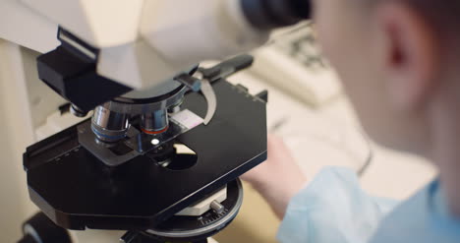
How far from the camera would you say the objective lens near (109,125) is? 601mm, roughly.
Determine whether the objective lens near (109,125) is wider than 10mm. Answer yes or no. Yes
